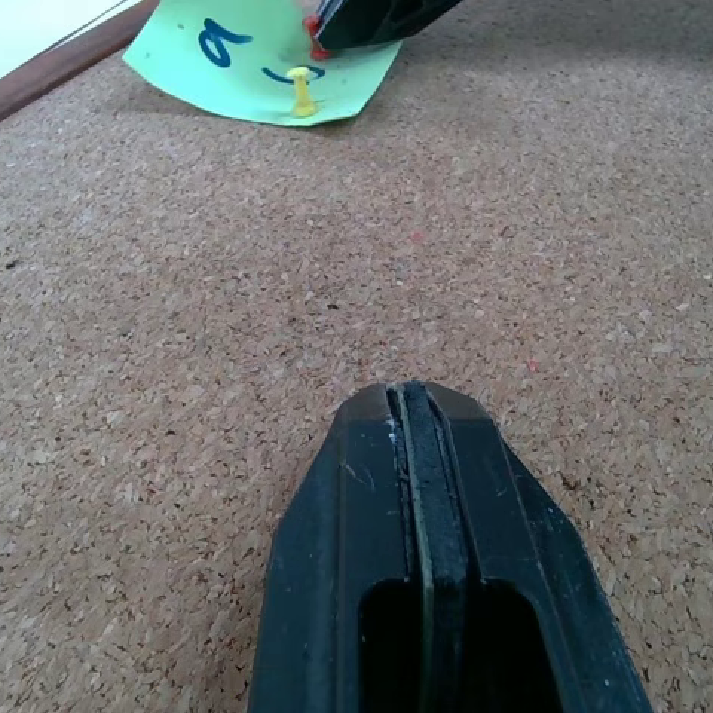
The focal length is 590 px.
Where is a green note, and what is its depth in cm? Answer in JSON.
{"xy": [222, 55], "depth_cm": 18.5}
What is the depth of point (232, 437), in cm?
10.8
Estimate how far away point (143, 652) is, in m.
0.085
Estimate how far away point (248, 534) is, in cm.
9.6
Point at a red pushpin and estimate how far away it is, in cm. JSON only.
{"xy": [311, 23], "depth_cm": 19.7}
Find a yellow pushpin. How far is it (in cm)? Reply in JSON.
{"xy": [305, 107], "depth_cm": 17.6}
